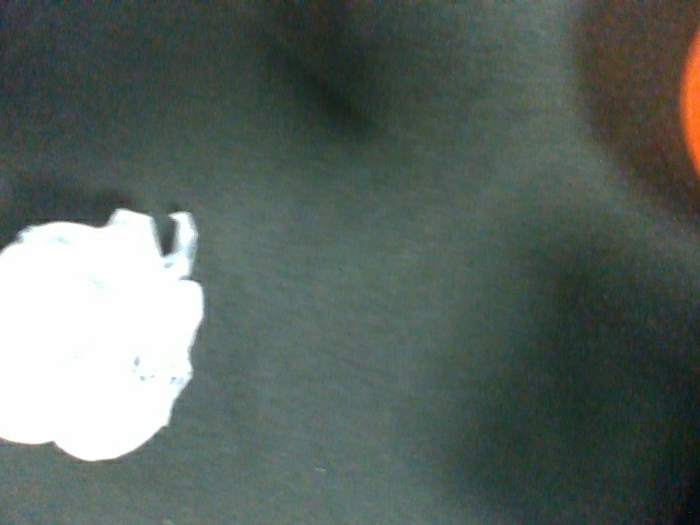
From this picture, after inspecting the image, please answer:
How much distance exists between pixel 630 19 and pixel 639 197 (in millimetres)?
58

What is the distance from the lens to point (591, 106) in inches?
8.58

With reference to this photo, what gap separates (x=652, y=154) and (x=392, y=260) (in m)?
0.091

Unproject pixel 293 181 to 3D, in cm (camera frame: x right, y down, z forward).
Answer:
(-1.9, -2.8, 22.2)

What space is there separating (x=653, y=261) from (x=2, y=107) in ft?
0.725

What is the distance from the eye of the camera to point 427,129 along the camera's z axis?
220mm

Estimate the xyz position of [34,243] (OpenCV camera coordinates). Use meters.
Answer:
(-0.088, -0.006, 0.187)

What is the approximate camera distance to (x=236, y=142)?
0.222 m

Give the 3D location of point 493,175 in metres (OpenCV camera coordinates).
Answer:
(0.047, -0.029, 0.219)

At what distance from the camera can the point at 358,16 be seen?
221 mm

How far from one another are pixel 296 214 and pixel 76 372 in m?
0.082

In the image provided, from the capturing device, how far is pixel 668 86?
0.712 feet

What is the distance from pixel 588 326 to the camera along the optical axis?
0.218m

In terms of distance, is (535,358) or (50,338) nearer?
(50,338)

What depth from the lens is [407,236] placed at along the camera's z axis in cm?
22.0

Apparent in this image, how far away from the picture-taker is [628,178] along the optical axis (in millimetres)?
217

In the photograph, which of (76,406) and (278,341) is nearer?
(76,406)

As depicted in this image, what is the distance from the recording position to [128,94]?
0.224 metres

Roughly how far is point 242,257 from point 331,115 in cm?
5.6

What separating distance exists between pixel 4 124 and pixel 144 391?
10.4 centimetres

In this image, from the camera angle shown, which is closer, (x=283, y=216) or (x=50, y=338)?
(x=50, y=338)
